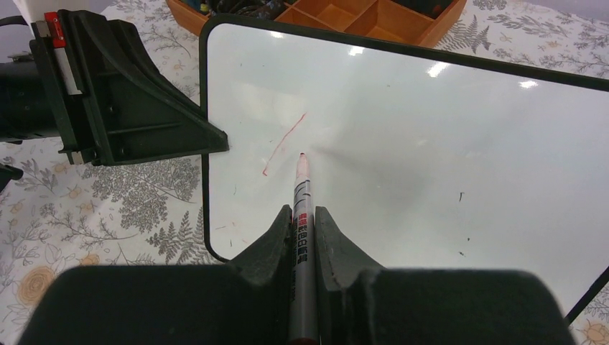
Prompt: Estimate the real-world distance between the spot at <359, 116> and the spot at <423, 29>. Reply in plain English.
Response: The distance is about 11.2 in.

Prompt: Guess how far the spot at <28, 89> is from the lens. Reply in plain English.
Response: It's 8.0 in away.

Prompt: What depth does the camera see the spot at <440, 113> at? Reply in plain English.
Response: 6.9 in or so.

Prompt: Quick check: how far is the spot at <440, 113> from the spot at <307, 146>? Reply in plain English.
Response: Roughly 3.5 in in a straight line.

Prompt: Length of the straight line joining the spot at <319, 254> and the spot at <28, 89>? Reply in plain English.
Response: approx 9.2 in

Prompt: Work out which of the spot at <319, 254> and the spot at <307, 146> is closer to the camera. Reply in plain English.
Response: Pretty sure it's the spot at <319, 254>.

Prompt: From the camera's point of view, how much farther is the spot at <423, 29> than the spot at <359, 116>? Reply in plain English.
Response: It's 8.2 in deeper.

